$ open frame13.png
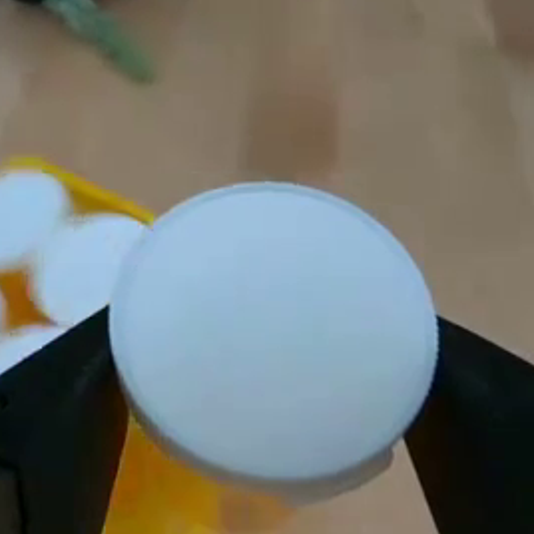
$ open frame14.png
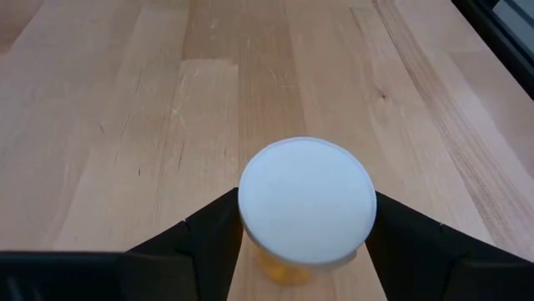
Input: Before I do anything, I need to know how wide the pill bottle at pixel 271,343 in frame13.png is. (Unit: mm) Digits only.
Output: 43
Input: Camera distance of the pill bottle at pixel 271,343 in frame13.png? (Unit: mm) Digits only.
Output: 84
